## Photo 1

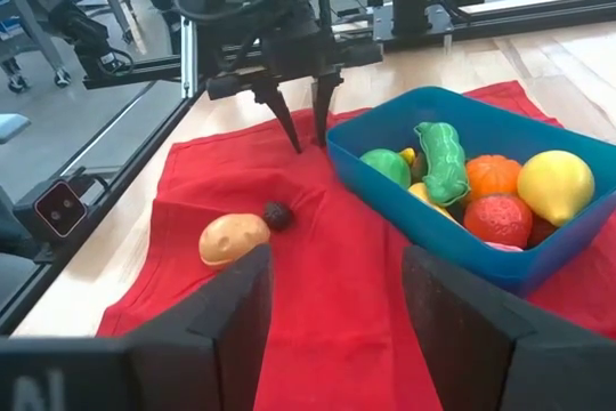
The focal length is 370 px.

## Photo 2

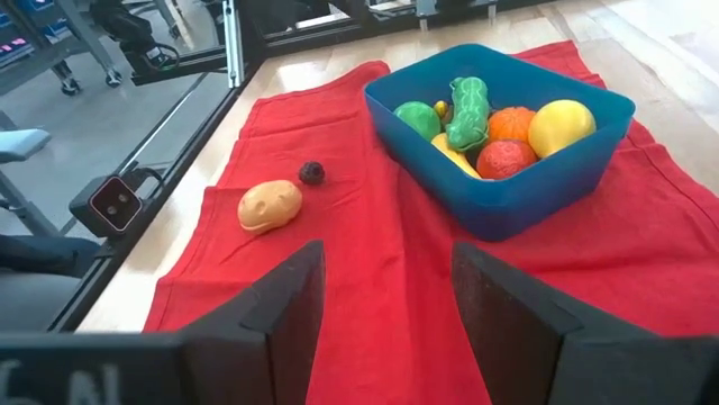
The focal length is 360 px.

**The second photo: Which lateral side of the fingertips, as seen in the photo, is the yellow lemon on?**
right

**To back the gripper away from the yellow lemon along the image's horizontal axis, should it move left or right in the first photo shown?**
left

